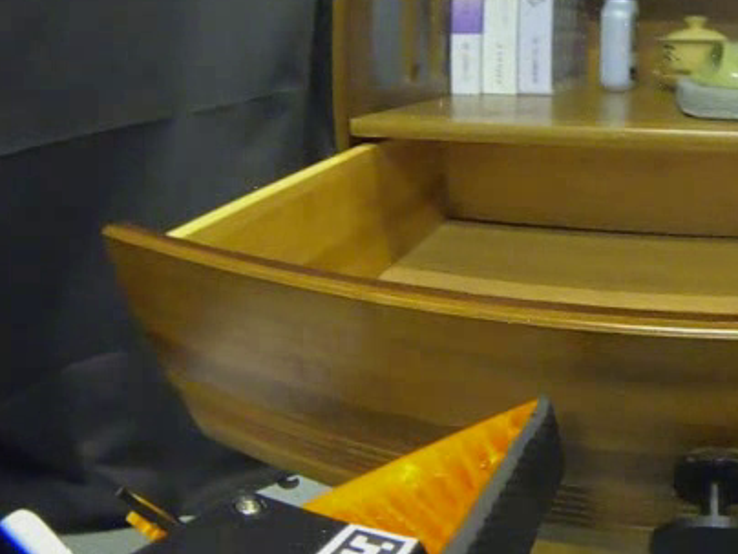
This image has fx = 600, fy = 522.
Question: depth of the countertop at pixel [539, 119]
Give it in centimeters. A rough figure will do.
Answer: 38 centimeters

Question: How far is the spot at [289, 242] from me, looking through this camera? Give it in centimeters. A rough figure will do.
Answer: 35 centimeters

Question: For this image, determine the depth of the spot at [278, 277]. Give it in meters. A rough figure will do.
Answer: 0.21 meters

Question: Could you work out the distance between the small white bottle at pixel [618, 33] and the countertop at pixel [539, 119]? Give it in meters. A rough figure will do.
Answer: 0.20 meters

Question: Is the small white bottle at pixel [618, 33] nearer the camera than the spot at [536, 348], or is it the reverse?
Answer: the spot at [536, 348]

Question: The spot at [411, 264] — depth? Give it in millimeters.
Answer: 464 millimeters

